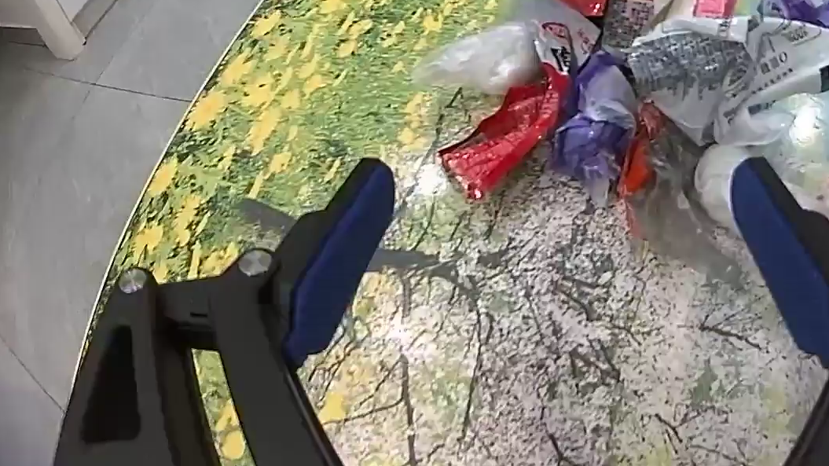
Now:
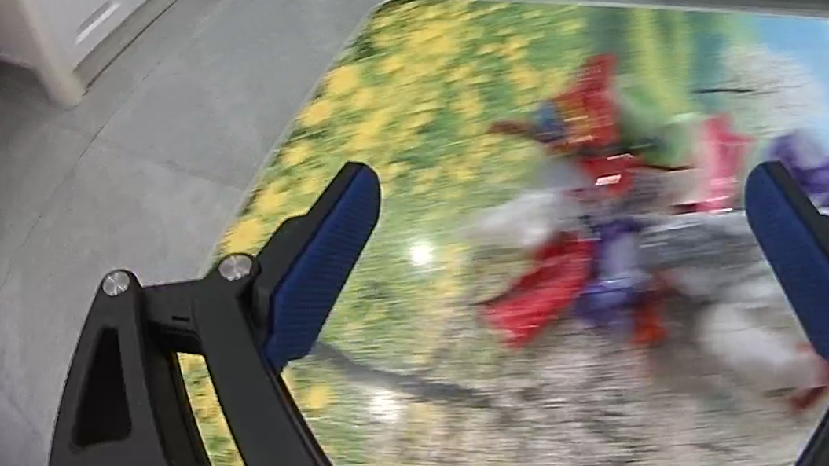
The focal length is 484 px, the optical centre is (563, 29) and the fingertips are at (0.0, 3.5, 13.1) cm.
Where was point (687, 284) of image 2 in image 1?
[680, 115]
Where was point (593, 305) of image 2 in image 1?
[568, 145]
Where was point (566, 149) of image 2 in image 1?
out of view
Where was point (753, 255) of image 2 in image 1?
[758, 75]
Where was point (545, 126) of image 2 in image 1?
out of view
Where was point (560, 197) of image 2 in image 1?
[530, 30]
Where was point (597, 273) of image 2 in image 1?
[573, 114]
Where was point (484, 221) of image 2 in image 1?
[448, 58]
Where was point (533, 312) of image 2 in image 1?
[498, 157]
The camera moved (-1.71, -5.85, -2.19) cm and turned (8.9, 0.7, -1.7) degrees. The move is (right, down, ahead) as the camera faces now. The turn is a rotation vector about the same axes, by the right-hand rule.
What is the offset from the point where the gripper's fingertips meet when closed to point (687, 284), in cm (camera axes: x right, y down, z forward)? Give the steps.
Same point in image 1: (680, 115)
Lens distortion: too large to triangulate
Depth ≈ 20.8 cm
Right of the camera ≈ 6.0 cm
Down from the camera ≈ 12.5 cm
Offset = (right, down, depth) - fingertips = (6.0, 12.5, 20.8) - (0.0, 3.5, 13.1) = (6.0, 9.0, 7.7) cm
Between the fingers? no
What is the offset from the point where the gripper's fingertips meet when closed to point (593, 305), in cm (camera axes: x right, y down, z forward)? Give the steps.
Same point in image 1: (568, 145)
Lens distortion: too large to triangulate
Depth ≈ 21.5 cm
Right of the camera ≈ 1.5 cm
Down from the camera ≈ 13.9 cm
Offset = (right, down, depth) - fingertips = (1.5, 13.9, 21.5) - (0.0, 3.5, 13.1) = (1.5, 10.4, 8.4) cm
Between the fingers? no
